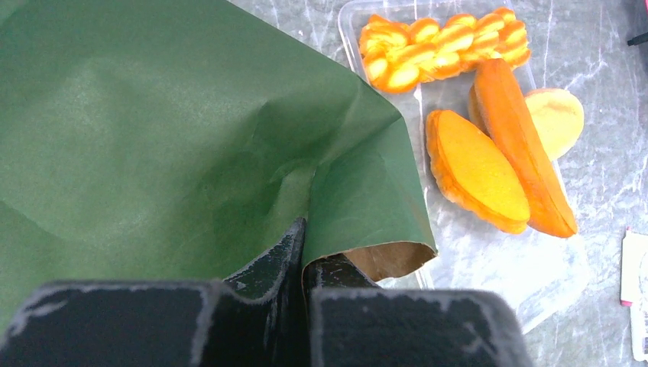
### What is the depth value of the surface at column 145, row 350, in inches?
Approx. 1.2 in

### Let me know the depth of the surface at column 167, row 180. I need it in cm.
Approx. 18.0 cm

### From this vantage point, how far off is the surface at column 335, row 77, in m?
Approx. 0.152 m

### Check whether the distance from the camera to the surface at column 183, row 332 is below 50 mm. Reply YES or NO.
YES

